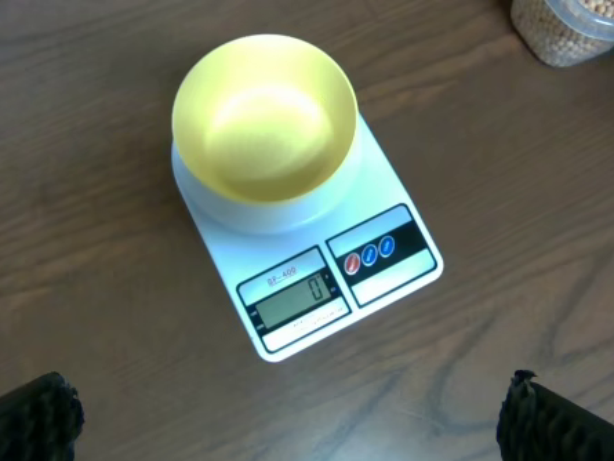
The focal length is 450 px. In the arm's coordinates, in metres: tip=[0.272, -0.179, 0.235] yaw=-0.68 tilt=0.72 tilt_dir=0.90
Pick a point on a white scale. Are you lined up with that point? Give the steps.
White scale: pixel (315, 275)
Where the gripper would land, going straight down: (292, 380)
Error right in the picture ≈ 0.016 m
Error up in the picture ≈ 0.074 m
Picture right, in the arm's axes = (cos(yaw), sin(yaw)) = (cos(-0.68), sin(-0.68)) = (0.778, -0.629)
Picture up, in the arm's axes = (-sin(yaw), cos(yaw)) = (0.629, 0.778)
Move = error right × picture right + error up × picture up = 0.016 × (0.778, -0.629) + 0.074 × (0.629, 0.778) = (0.059, 0.048) m
Goal = tip + move = (0.272, -0.179) + (0.059, 0.048) = (0.331, -0.131) m
Length of the move = √(0.059² + 0.048²) = 0.076 m
Lined up (within 0.02 m)? 0.076 ≥ 0.02, so no
